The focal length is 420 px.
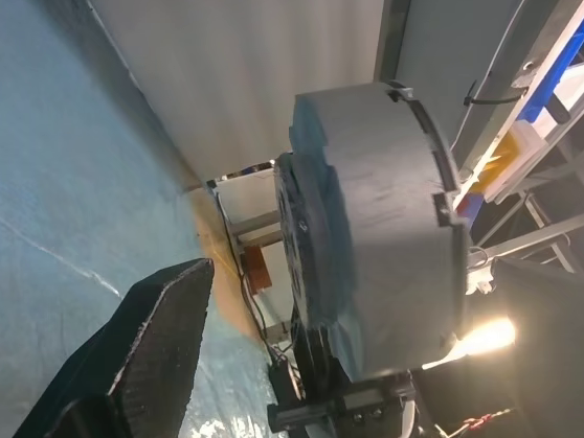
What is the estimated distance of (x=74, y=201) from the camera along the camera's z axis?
0.301m

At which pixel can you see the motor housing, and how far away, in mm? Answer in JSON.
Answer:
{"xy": [378, 219], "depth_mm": 88}

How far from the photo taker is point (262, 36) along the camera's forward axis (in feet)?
2.246

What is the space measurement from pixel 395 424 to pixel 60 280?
20.6 centimetres

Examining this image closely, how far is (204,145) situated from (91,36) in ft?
1.179

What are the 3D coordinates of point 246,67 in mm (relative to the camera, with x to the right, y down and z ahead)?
(-79, -267, 735)

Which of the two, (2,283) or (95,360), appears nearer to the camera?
(95,360)

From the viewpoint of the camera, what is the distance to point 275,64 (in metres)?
0.746

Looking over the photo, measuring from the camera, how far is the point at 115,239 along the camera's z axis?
1.149 ft

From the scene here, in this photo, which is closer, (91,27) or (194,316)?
(194,316)

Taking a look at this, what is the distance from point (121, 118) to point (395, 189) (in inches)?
20.33

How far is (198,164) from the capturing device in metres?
0.925

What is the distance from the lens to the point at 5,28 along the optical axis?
30.4cm

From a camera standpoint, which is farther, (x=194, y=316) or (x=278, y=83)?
(x=278, y=83)

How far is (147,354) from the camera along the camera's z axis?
0.067 meters

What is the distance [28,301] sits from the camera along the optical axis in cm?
20.6

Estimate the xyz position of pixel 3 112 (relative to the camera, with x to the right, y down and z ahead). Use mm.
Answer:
(-175, -65, 255)

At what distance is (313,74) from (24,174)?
0.627 meters
